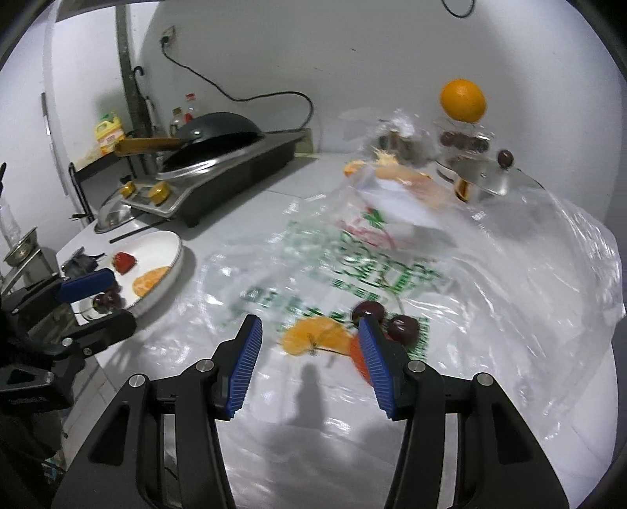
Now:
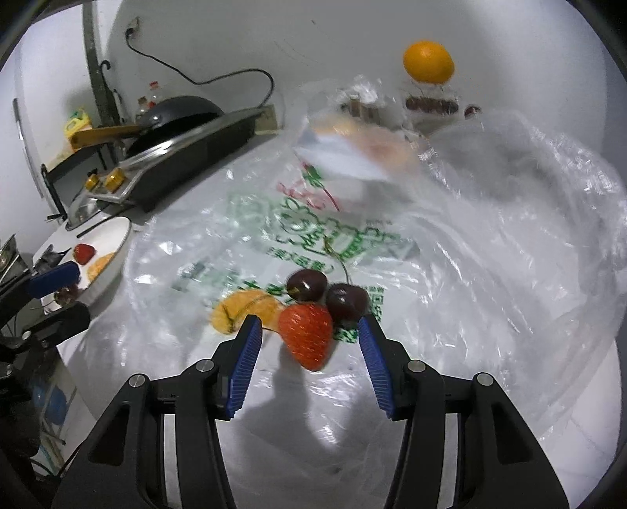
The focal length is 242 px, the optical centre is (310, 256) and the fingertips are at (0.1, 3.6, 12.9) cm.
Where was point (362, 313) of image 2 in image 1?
[415, 340]
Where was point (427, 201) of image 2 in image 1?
[467, 247]
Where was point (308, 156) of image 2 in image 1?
[372, 201]
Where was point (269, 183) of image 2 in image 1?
[329, 219]
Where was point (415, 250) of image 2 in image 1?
[455, 287]
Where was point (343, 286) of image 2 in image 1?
[400, 317]
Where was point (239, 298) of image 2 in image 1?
[310, 325]
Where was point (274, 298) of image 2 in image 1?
[341, 325]
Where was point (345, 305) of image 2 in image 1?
[403, 333]
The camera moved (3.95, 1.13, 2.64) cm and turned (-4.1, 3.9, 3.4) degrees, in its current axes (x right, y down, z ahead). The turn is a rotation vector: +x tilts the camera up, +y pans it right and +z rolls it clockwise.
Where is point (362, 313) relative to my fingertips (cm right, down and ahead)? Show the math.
Match in image 1: (415, 340)
Lens distortion: too large to triangulate
Depth by eye: about 14.5 cm
Right of the camera: about 3.3 cm
Down from the camera: about 3.6 cm
From the fingertips = (right, down, depth) - fingertips = (3.3, 3.6, 14.5) - (0.1, 3.6, 12.9) = (3.2, 0.0, 1.6) cm
Between the fingers? no
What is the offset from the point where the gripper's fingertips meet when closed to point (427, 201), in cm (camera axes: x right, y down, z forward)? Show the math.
Match in image 1: (467, 247)
Lens distortion: too large to triangulate
Depth by eye: about 15.9 cm
Right of the camera: about 8.6 cm
Down from the camera: about -4.0 cm
From the fingertips = (right, down, depth) - fingertips = (8.6, -4.0, 15.9) - (0.1, 3.6, 12.9) = (8.5, -7.6, 3.0) cm
Between the fingers? no
